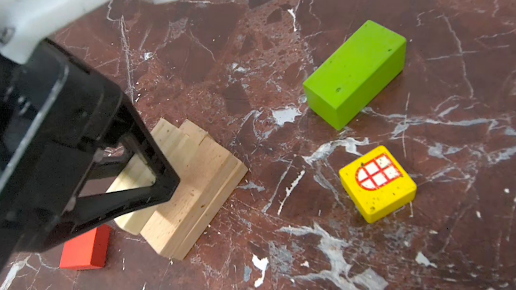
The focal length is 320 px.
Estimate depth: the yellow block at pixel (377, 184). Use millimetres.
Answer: It's about 175 millimeters away.
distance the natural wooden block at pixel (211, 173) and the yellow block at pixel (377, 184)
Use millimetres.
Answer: About 98 millimeters.
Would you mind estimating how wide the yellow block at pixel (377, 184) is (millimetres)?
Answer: Something like 31 millimeters.
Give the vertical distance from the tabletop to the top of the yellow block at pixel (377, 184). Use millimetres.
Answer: Its top is 20 millimeters up.
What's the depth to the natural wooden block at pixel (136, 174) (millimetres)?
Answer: 188 millimeters from the camera.
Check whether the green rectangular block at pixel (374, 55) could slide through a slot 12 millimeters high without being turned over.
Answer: No.
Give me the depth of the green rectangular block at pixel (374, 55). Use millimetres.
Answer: Maybe 200 millimeters.
